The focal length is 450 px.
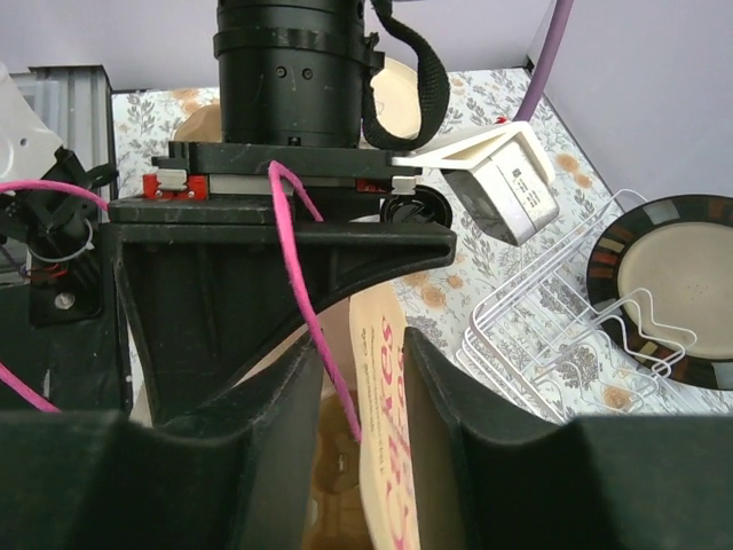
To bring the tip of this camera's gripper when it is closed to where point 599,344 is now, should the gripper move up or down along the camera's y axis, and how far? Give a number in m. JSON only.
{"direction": "down", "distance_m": 0.062}

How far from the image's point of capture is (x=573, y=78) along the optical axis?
30.09 inches

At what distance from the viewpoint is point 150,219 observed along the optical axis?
0.402ft

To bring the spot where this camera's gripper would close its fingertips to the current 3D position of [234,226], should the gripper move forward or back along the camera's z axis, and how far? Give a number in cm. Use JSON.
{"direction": "back", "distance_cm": 2.2}

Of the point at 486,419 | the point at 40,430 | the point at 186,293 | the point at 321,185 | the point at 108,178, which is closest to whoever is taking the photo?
the point at 40,430

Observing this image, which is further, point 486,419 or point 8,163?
point 8,163

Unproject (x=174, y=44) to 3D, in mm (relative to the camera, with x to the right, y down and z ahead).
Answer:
(-285, -349, 659)

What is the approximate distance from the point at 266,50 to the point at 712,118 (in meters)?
0.651

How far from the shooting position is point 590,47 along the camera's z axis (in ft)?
2.374

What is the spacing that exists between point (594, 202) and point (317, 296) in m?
0.672

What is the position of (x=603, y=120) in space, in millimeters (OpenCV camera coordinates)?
(384, -259, 726)

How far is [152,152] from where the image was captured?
23.78 inches

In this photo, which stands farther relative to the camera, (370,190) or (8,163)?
(8,163)

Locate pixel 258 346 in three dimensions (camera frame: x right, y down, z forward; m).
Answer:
(-0.037, 0.023, 0.153)

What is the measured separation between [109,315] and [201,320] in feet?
1.344

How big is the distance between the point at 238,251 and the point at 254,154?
0.034 meters

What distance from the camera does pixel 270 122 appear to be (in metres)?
0.161

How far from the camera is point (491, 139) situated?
0.168 m

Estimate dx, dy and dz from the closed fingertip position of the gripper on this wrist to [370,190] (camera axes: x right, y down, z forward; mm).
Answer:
(3, -53, 21)

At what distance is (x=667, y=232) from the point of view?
1.558 ft

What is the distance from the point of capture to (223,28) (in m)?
0.163

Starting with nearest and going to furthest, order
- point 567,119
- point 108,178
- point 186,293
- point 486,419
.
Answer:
1. point 486,419
2. point 186,293
3. point 108,178
4. point 567,119

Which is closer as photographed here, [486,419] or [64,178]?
[486,419]

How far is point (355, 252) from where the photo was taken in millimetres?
142

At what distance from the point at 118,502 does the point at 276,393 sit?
0.194 ft

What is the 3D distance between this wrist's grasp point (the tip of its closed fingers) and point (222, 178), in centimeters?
7.2

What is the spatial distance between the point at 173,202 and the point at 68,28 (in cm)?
66.5
